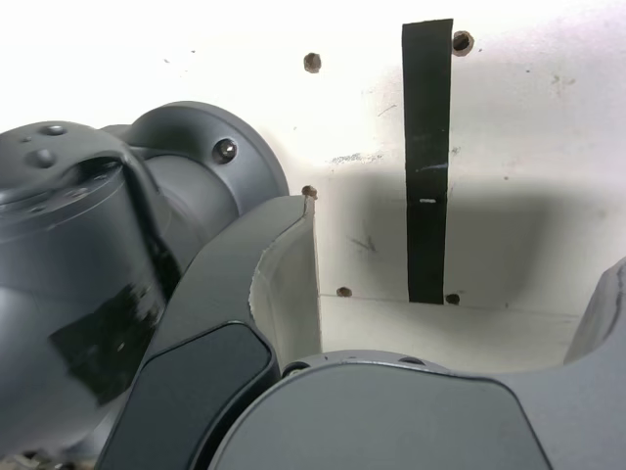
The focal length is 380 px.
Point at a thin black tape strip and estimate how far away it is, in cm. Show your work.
Position in the image: (427, 162)
Endpoints: (419, 303), (427, 20)
Size in pixels = sqrt((427 - 419)^2 + (303 - 20)^2) = 283 px
Physical size ≈ 15.0 cm
Distance from the camera = focal length * physical size / size in pixels = 380 * 15.0 / 283 = 20.1 cm
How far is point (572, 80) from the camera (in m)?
0.151
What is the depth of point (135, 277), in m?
0.135
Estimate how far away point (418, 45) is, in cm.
16.0
